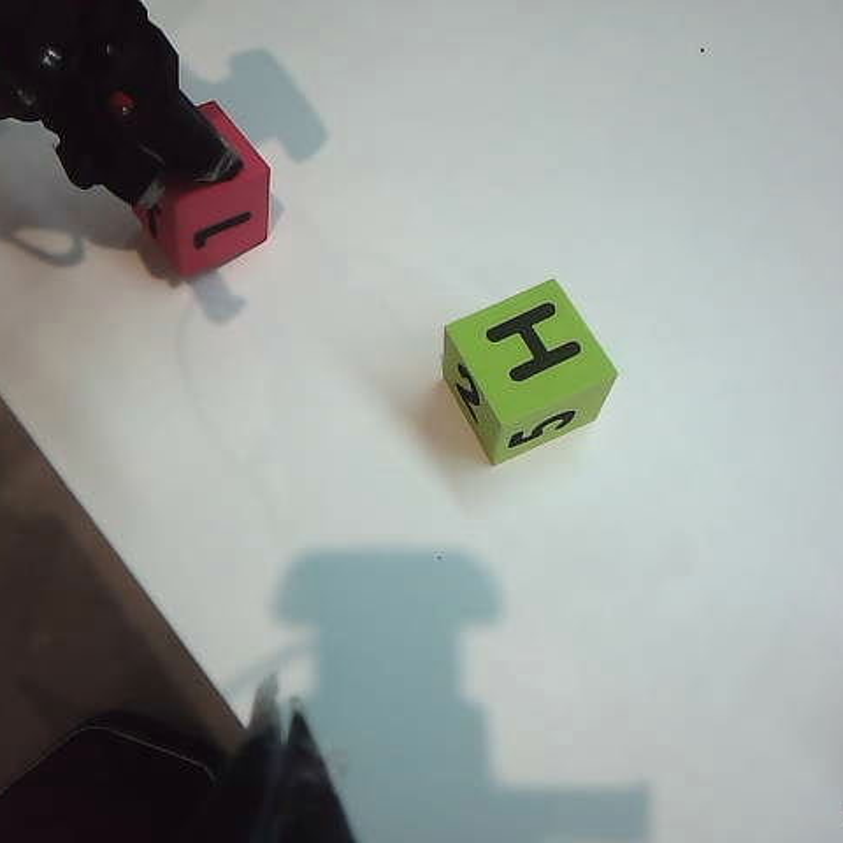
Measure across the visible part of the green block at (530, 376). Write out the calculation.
True span ≈ 6.3 cm
Opposite edges: (495, 305), (560, 434)
Span in pixels = √((560 - 495)² + (434 - 305)²) = 144 px
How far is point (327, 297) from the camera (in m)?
0.40
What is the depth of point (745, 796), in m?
0.30
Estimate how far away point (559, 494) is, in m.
0.35
